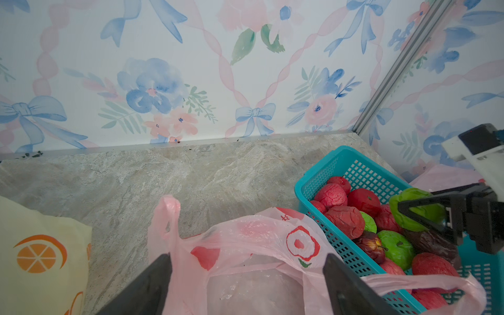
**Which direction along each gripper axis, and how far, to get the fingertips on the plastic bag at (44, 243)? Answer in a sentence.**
In the end effector's own frame, reaching the plastic bag at (44, 243) takes a move of 0.243 meters to the left, 0.089 meters down and 0.083 meters forward.

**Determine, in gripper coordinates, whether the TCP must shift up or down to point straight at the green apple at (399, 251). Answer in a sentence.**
For pointing at the green apple at (399, 251), the required vertical shift in the gripper's frame is down.

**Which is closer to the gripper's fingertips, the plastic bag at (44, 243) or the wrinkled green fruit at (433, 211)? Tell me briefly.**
The plastic bag.

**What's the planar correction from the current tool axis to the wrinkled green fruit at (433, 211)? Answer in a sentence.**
Go 0.292 meters to the right and 0.105 meters down.

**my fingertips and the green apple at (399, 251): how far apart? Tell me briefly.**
0.405 meters, roughly.

